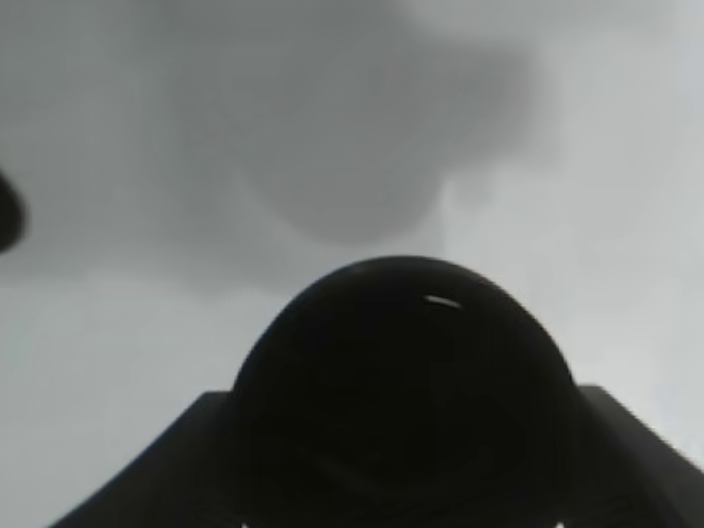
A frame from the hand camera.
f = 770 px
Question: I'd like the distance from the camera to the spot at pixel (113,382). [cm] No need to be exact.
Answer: The depth is 19 cm.

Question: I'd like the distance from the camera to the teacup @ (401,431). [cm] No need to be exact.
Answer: The depth is 12 cm.

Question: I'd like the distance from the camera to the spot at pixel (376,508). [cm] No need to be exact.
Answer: The depth is 12 cm.

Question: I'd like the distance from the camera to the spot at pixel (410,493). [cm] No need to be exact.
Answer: The depth is 12 cm.

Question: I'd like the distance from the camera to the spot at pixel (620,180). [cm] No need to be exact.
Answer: The depth is 21 cm.

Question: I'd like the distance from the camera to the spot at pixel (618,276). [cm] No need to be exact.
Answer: The depth is 22 cm.

